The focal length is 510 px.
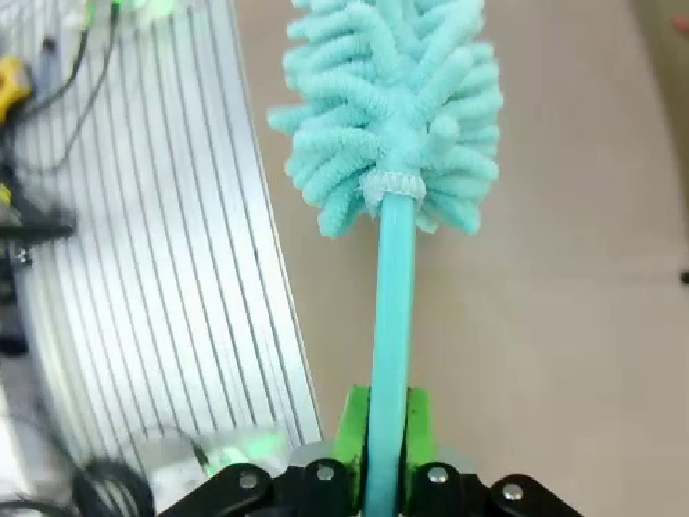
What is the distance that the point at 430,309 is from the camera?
466 millimetres

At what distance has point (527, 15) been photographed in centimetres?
42.2

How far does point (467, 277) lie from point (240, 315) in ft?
1.001

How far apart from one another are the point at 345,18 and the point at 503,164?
0.332 m

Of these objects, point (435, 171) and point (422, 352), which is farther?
point (422, 352)

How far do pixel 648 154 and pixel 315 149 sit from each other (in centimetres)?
39.4

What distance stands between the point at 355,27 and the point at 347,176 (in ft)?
0.151

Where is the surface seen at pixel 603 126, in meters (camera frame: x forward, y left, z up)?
(0.413, -0.237, 0.122)

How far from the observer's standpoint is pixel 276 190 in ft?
1.510

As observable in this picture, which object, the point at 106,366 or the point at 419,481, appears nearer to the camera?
the point at 419,481

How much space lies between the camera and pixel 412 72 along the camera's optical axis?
0.143 meters

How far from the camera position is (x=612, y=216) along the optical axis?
41.7 cm

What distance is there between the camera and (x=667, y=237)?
0.403 m

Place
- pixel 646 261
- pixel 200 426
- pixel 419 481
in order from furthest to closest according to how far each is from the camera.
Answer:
pixel 200 426 > pixel 646 261 > pixel 419 481

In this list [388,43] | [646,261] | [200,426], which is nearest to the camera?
[388,43]

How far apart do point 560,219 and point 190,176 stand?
18.30 inches

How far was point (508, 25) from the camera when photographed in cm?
42.8

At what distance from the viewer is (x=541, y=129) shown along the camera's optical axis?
0.428 metres

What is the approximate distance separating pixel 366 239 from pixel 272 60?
18.7 cm

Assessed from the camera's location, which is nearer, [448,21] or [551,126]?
[448,21]

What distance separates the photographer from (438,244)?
46.0 cm

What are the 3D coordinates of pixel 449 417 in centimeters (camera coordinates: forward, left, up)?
(46.6, -10.2, -15.4)

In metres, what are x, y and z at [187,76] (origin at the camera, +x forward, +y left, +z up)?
(0.654, 0.218, 0.254)
